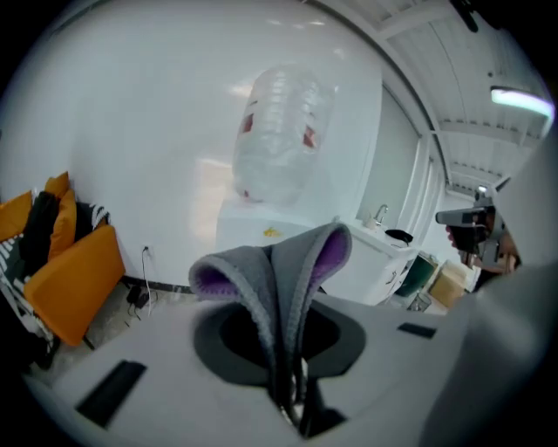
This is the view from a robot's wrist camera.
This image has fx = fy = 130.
Operator: Which is the far one, pixel (376, 156) or pixel (174, 202)?
Robot: pixel (376, 156)
Operator: I'd like the distance from the camera to pixel (174, 250).
Robot: 69.4 cm
Operator: How far is pixel (309, 203) from me, looking through this camera?
Robot: 86.8 cm
Operator: Camera-to-pixel (318, 106) range?
Robot: 32.5 cm
Operator: Judging by depth only, is pixel (283, 162) nearer to the viewer than pixel (217, 207)?
Robot: yes
